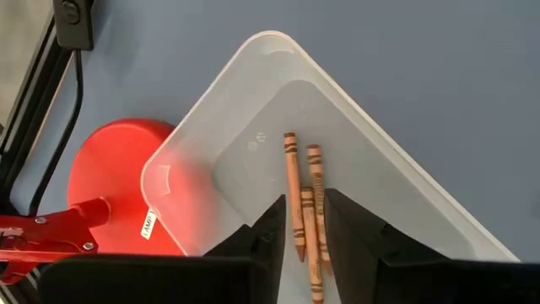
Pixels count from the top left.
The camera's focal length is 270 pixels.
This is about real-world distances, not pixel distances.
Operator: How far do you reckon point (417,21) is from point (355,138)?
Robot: about 8.4cm
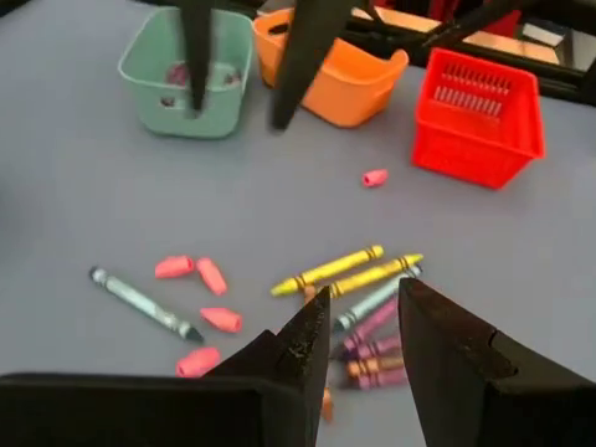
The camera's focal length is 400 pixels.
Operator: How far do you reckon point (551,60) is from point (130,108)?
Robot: about 59.9cm
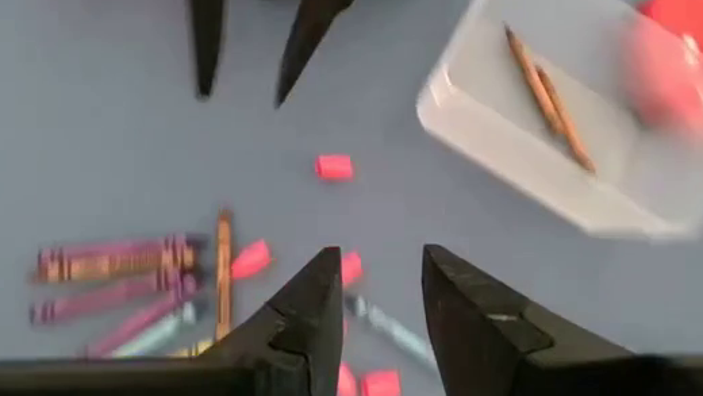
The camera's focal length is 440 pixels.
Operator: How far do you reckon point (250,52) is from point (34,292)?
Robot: about 19.7cm
